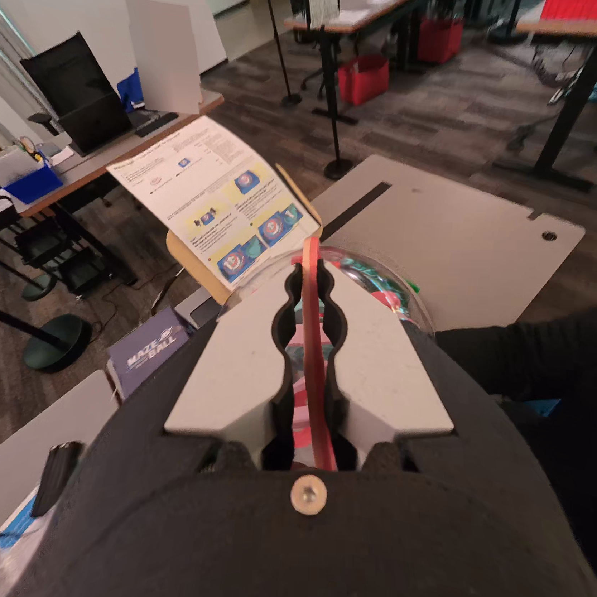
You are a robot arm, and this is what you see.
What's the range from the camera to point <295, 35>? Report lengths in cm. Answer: 283.7 centimeters, roughly.
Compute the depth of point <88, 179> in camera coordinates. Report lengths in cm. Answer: It's roughly 149.2 centimeters from the lens.
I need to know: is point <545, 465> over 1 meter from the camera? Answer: No.
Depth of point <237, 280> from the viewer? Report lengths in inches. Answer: It's roughly 26.7 inches from the lens.
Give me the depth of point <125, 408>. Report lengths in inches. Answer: 2.7 inches from the camera.
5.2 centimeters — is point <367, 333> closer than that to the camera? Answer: No.
